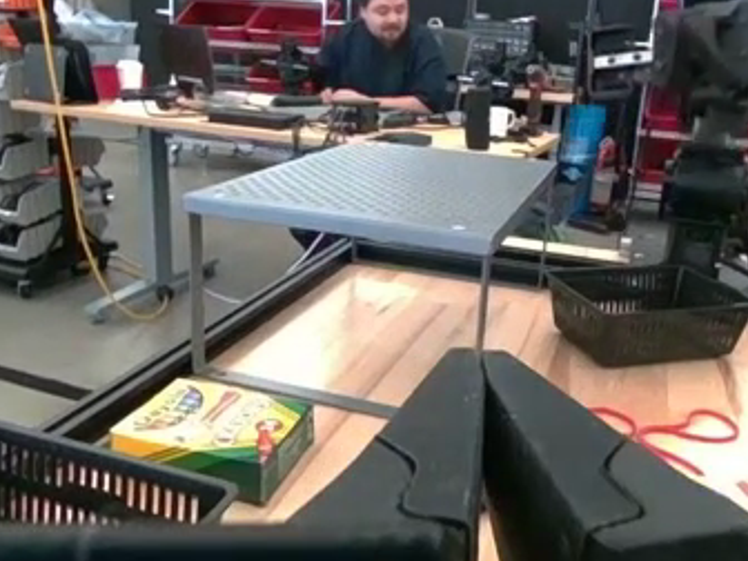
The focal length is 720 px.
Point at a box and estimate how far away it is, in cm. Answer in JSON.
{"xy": [228, 432], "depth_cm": 41.1}
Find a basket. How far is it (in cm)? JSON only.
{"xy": [615, 326], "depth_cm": 58.0}
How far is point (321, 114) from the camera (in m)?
2.30
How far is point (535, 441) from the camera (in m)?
0.07
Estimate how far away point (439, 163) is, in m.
0.67
